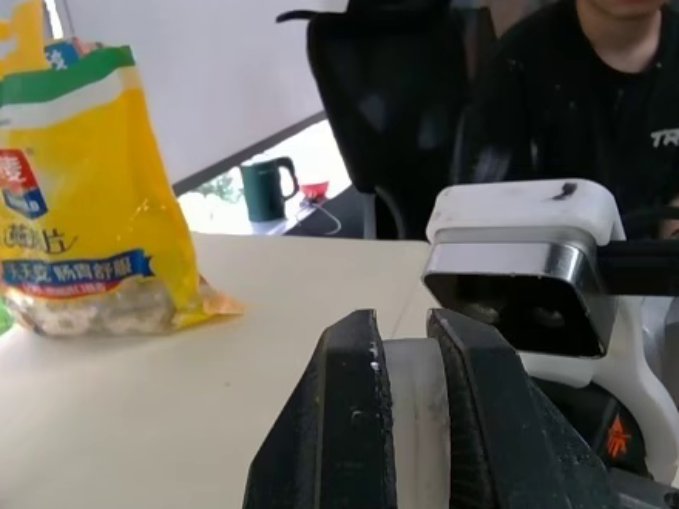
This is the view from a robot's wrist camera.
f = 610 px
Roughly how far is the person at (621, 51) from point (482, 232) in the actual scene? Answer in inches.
Just about 35.9 in.
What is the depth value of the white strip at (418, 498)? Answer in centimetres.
Maybe 7.8 cm.
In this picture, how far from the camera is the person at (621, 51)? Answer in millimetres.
About 923 mm from the camera.
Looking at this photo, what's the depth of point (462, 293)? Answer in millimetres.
Roughly 164 mm.
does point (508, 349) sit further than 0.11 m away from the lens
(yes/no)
no
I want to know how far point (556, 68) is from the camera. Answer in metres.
The camera is 0.938 m from point (556, 68).
